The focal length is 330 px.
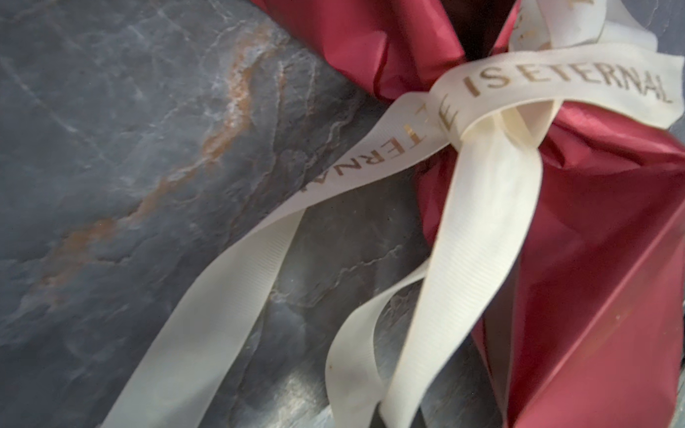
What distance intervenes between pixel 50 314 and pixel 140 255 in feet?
0.081

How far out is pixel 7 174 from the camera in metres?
0.102

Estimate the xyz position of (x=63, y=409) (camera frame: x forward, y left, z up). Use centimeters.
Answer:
(10.3, 7.7, -5.1)

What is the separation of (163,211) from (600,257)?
0.483 feet

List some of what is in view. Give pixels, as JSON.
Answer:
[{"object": "cream ribbon", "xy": [474, 226]}]

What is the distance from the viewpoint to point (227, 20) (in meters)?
0.124

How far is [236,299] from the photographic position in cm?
12.0

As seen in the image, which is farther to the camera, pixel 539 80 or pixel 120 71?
pixel 120 71

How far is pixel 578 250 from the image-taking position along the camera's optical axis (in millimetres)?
110

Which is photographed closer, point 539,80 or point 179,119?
point 539,80

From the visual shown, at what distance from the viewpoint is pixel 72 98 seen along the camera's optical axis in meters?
0.108

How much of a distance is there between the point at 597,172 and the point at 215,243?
144mm

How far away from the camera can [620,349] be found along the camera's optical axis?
0.107 metres

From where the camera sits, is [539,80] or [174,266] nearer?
[539,80]

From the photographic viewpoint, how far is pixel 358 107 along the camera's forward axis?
0.465 feet

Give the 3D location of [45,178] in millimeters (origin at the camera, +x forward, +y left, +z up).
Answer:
(105, 80, 9)

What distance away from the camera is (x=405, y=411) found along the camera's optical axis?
0.246ft
